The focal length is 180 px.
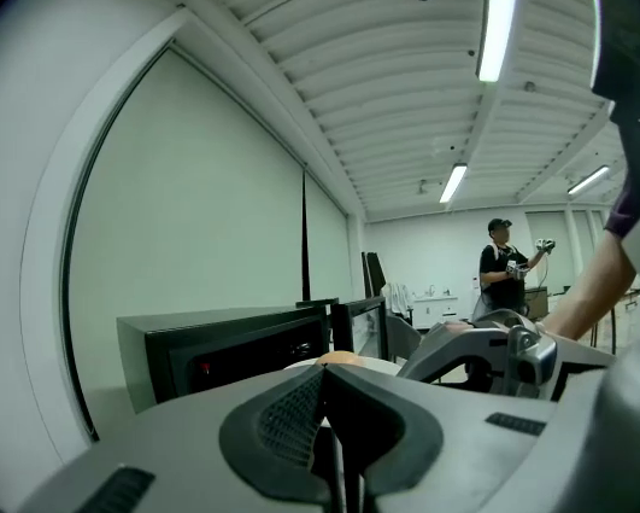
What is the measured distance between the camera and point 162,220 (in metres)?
0.665

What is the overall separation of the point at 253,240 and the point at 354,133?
184.2 centimetres

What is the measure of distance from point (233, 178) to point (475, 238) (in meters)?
4.754

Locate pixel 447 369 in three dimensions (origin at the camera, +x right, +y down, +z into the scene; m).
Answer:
(0.109, 0.094, 0.117)

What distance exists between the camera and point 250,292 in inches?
45.63

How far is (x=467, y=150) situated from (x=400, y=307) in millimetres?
2668

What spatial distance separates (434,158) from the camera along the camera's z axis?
2386 millimetres

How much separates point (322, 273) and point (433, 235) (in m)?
3.188

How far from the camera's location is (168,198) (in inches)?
27.36

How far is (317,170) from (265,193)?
3.751ft

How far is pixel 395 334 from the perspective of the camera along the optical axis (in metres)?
1.514

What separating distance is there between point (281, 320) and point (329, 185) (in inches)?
104.54

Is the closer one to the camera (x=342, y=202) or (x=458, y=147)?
(x=458, y=147)

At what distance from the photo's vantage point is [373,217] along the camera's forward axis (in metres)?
4.440

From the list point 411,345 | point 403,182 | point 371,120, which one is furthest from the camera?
point 403,182

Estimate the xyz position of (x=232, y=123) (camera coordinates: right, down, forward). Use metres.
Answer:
(-0.630, -0.970, 1.106)

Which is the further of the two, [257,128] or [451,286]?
[451,286]

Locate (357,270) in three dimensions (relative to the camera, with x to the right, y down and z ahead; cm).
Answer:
(71.8, 27.3, 343.8)

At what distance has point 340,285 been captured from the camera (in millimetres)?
2760

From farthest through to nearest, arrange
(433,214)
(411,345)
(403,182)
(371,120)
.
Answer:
(433,214) > (403,182) > (371,120) > (411,345)

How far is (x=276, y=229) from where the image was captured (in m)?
1.521

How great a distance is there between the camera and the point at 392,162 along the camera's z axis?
2572 millimetres
